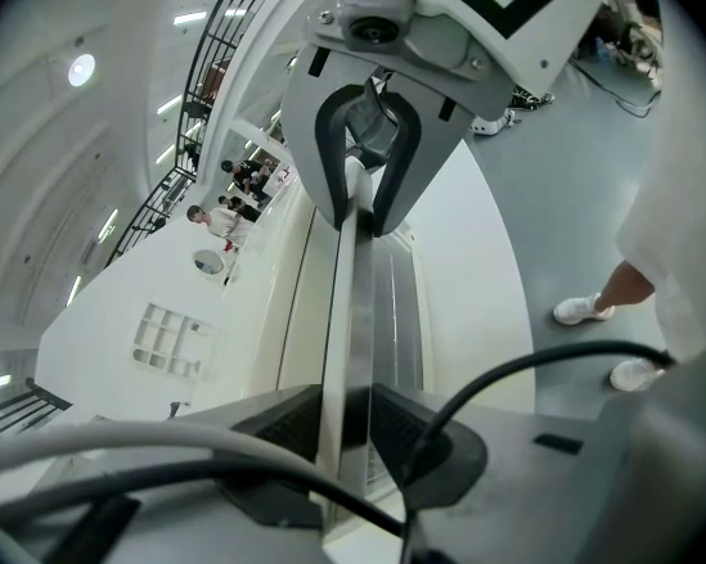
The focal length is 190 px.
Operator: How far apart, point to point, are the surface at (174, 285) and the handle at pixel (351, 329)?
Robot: Approximately 152.3 in
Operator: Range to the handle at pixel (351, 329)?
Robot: Approximately 4.1 in
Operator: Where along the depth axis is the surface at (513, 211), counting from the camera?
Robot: Approximately 36.1 in
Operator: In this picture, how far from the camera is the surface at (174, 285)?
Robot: Approximately 99.7 in
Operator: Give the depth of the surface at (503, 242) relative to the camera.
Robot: Approximately 10.8 in
